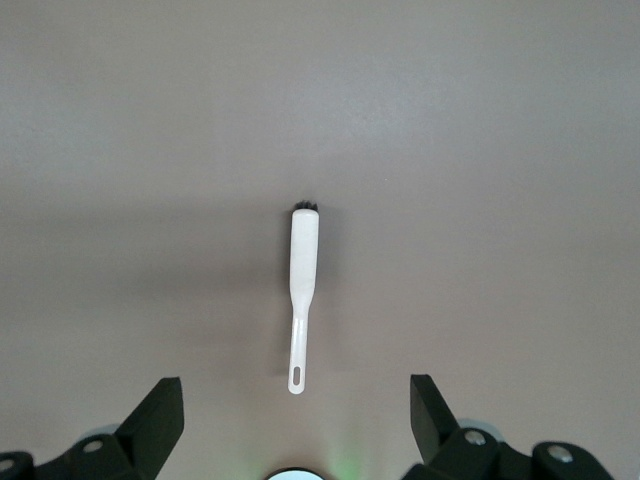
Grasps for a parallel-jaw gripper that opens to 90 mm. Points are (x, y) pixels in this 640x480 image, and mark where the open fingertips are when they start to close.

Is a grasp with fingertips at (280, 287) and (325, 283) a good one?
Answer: Yes

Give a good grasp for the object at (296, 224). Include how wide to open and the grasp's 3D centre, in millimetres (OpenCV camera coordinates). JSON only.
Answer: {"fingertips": [[284, 290], [319, 291]], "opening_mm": 56, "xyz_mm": [-32, 78, 613]}

